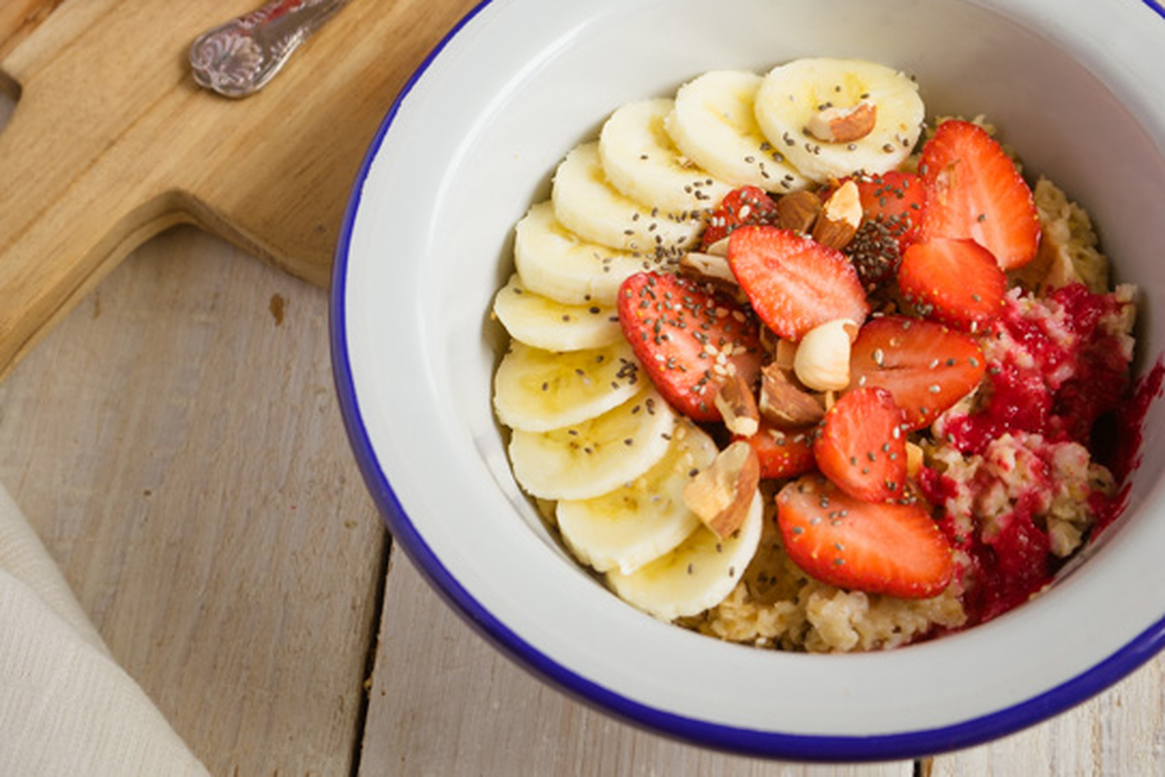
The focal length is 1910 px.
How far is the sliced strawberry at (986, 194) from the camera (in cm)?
37.9
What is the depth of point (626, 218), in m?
0.376
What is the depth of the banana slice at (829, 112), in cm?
38.8
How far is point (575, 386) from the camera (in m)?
0.365
